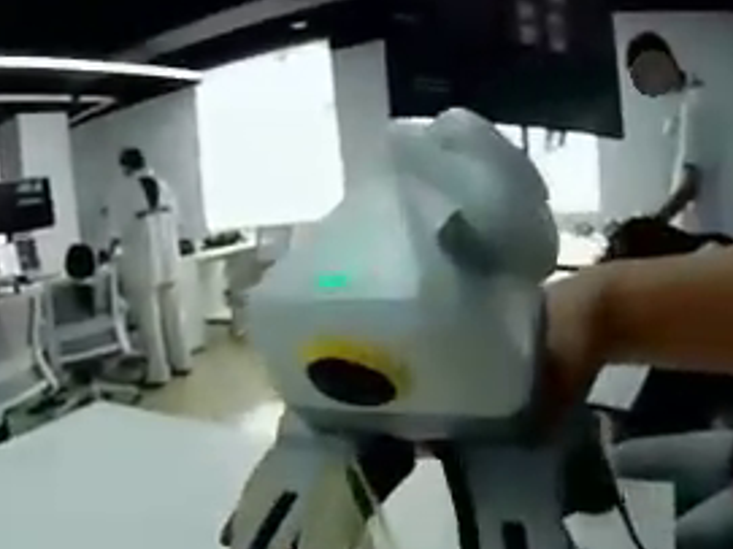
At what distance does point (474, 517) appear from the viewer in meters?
0.150

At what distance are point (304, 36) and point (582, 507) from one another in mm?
5317

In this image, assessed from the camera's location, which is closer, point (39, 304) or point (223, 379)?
point (39, 304)

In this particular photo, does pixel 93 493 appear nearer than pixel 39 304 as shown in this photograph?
Yes

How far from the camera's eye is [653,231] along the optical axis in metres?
1.709

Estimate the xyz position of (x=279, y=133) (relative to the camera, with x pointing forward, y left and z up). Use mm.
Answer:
(5490, 836, 1395)

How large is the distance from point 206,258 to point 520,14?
4131 mm

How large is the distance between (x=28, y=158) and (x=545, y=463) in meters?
7.088

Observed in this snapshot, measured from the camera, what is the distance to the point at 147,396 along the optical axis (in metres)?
3.473

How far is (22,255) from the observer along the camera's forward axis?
341.8cm

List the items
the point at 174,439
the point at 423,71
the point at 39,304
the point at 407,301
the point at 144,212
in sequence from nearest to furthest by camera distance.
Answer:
the point at 407,301
the point at 423,71
the point at 174,439
the point at 39,304
the point at 144,212

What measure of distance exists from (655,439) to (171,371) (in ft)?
11.161

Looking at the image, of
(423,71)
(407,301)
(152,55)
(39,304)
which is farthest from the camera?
(152,55)

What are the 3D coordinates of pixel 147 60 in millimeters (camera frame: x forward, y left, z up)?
(5053, 2098, 2137)

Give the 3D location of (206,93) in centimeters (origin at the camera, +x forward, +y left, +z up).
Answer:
(575.3, 167.1, 196.4)

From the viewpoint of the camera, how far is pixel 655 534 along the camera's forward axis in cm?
58.5

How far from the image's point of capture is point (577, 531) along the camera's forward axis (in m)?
0.620

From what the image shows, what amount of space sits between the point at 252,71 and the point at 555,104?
512.8 cm

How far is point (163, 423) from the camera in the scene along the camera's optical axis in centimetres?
107.2

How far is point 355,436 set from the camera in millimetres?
176

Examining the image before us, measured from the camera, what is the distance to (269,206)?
560.0 cm

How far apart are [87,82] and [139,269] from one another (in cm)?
345.5

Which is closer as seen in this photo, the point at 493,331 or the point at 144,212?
the point at 493,331
